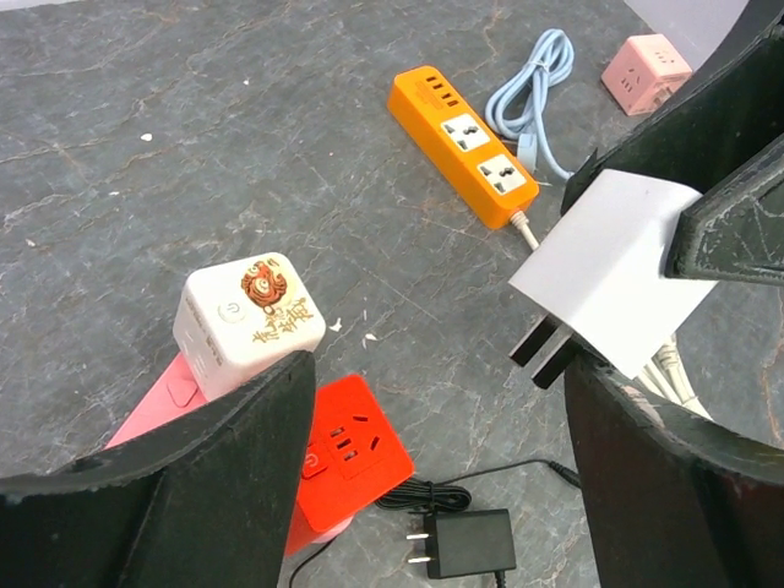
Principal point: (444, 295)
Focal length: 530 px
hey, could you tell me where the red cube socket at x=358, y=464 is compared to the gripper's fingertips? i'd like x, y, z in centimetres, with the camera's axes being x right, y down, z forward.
(-3.8, 6.0, 9.7)
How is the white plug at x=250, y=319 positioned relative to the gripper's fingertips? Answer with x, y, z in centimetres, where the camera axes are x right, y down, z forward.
(-9.3, -0.7, 11.0)
